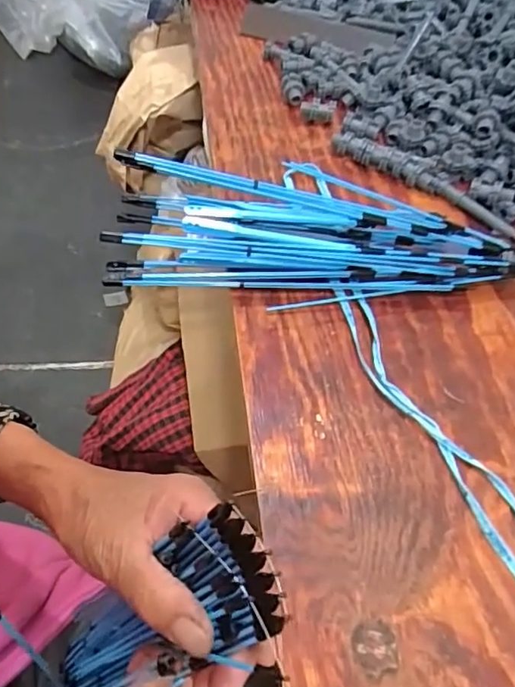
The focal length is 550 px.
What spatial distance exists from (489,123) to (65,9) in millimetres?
2097

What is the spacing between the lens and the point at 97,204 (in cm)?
168.5

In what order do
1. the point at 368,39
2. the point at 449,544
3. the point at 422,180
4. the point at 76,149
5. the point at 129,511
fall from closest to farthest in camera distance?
the point at 129,511 → the point at 449,544 → the point at 422,180 → the point at 368,39 → the point at 76,149

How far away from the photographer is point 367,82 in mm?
681

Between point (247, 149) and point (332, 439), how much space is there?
358mm

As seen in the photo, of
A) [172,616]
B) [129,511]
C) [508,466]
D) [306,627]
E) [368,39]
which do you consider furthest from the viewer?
[368,39]

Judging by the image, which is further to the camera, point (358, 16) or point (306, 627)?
point (358, 16)

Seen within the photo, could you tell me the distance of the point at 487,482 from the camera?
1.391 feet

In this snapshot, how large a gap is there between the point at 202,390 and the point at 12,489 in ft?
1.252

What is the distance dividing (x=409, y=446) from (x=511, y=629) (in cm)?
12.4

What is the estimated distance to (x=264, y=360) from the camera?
18.04 inches

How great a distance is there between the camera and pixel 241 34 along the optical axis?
783 mm

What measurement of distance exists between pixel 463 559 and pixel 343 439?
10.5 centimetres

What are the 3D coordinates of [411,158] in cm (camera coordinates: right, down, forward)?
(15.0, -19.1, 61.3)

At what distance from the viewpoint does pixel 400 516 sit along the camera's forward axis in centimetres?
39.8

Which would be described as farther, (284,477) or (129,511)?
(284,477)

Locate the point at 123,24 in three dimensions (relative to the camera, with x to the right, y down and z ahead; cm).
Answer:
(-54.3, -125.3, 211.9)

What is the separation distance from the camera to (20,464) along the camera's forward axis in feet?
0.987

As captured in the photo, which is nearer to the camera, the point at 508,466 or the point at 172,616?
the point at 172,616

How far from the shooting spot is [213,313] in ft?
2.283

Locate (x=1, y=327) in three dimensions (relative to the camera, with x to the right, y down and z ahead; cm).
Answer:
(-71.1, -4.3, 141.9)

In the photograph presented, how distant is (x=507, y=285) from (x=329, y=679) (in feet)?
1.202

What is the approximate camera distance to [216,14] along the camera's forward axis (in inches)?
31.76
